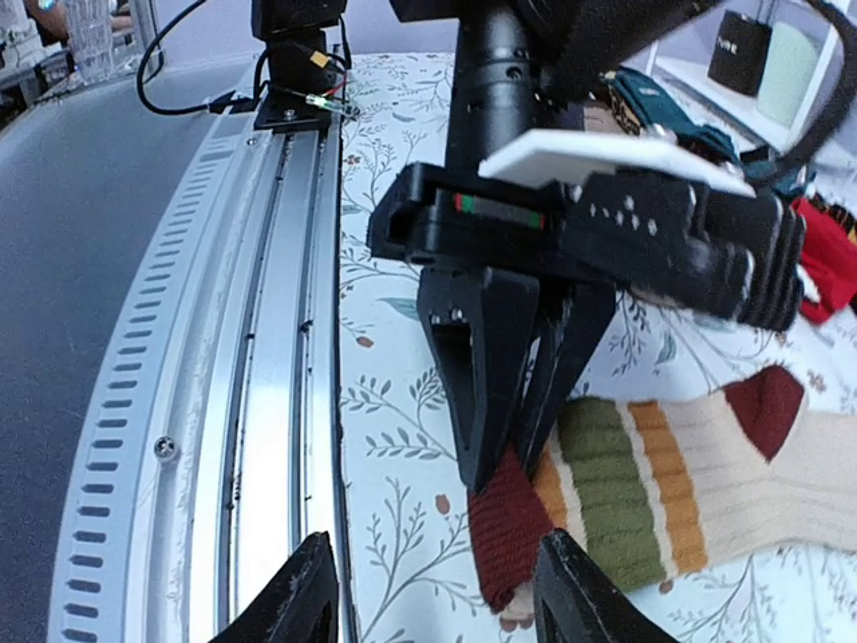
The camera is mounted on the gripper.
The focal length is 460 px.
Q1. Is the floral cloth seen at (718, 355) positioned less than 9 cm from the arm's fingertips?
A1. No.

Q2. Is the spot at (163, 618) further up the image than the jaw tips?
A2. No.

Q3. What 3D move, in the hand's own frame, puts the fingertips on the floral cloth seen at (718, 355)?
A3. Right 16.0 cm; down 2.6 cm; forward 12.8 cm.

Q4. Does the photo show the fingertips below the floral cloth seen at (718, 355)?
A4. Yes.

